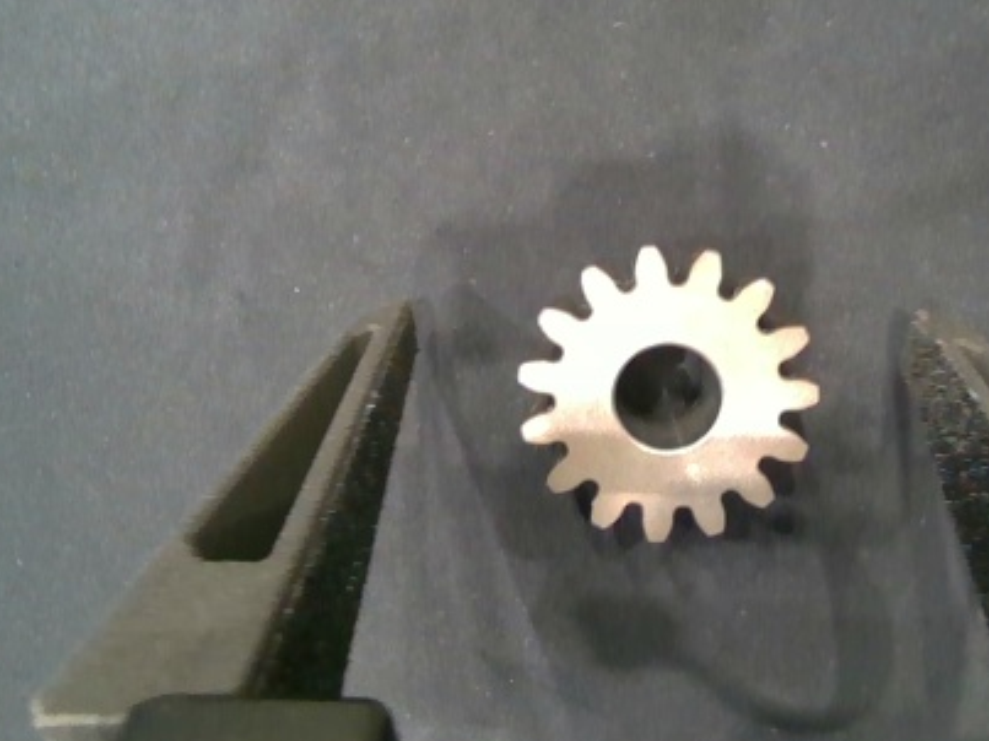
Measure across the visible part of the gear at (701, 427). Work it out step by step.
Real span ~ 3.8 cm
Edges: (589, 315), (772, 497)
Span in the image = sqrt((772 - 589)**2 + (497 - 315)**2) = 258 px
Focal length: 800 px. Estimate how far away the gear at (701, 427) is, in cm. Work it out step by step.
Depth = focal length * real span / span in the image = 800 * 3.8 / 258 = 11.8 cm
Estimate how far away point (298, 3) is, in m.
0.127
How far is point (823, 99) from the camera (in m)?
0.128
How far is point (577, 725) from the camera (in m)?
0.146
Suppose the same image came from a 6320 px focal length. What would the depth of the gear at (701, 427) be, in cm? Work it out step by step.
Depth = focal length * real span / span in the image = 6320 * 3.8 / 258 = 93.1 cm
